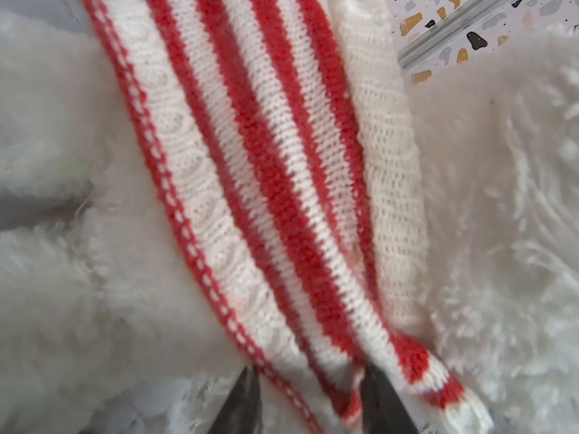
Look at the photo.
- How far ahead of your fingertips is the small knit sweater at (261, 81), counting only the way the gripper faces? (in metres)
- 0.028 meters from the fingertips.
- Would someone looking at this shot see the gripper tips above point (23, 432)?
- Yes.
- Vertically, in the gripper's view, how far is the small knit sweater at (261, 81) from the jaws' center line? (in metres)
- Looks like 0.071 meters up.
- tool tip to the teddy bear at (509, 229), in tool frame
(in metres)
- The teddy bear at (509, 229) is 0.044 meters to the right, 0.046 meters up and 0.003 meters forward.
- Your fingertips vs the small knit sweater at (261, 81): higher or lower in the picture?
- The fingertips are lower in the picture.
